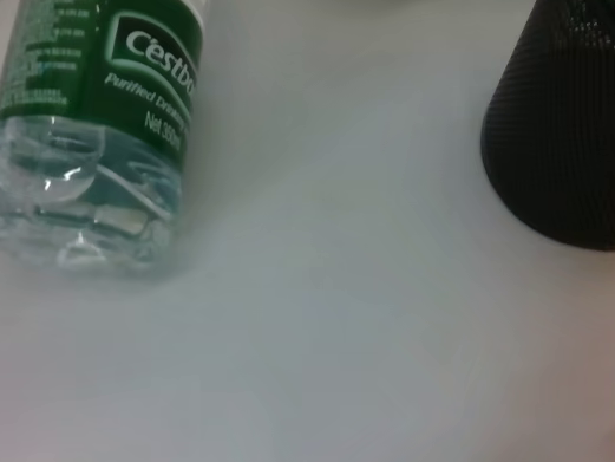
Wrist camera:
What's the range from the camera to the bottle near (x=90, y=118)?

It's roughly 20.1 cm from the lens.

Give an estimate of the distance between point (x=529, y=433) and the bottle near (x=90, y=118).

approx 16.3 cm

Quick one: depth of point (x=529, y=433)?

It's roughly 22.5 cm from the lens.

Depth-wise, point (x=470, y=45) or point (x=407, y=340): which comes first?

Point (x=407, y=340) is nearer.

Let me know the depth of point (x=8, y=287).

Depth: 24.3 cm.

What's the distance to point (x=352, y=350) from the camera position?

About 23.5 cm from the camera.

